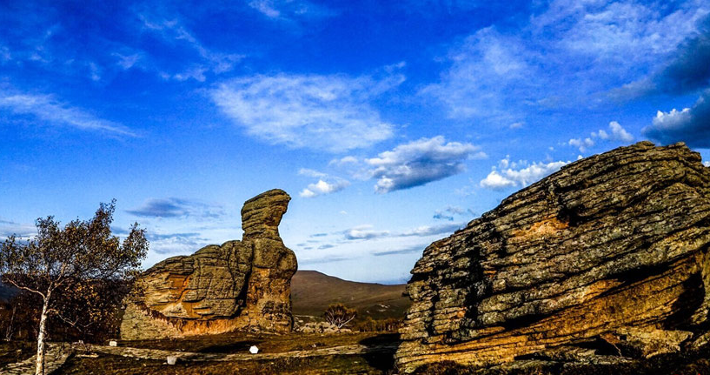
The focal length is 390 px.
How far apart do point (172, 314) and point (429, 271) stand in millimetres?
47767

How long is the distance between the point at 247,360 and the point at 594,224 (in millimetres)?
31781

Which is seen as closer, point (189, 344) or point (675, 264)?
point (675, 264)

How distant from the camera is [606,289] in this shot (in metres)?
21.5

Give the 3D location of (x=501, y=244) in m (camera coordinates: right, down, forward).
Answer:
(9.87, 3.81, 25.57)

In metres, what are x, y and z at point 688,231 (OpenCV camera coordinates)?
(18.20, 2.39, 20.52)

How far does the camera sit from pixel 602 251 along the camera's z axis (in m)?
21.6

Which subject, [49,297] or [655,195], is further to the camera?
[49,297]

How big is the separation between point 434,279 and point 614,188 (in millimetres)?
14192

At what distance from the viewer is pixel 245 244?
242ft

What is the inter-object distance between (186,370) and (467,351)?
23094mm

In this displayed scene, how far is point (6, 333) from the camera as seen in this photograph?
5362 cm

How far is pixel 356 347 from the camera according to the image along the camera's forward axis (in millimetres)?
40878

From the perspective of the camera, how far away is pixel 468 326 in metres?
24.4

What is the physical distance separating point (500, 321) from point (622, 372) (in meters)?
7.11

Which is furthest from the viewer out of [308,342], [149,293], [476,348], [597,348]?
[149,293]

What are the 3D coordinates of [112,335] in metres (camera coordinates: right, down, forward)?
(-38.80, 23.75, 62.59)

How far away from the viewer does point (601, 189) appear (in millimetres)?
23812

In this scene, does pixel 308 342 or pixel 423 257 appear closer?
pixel 423 257

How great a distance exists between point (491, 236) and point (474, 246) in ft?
5.02

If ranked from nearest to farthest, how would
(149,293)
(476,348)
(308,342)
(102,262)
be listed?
(476,348) < (102,262) < (308,342) < (149,293)

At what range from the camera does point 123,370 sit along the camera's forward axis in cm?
3289

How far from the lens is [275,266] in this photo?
74046mm
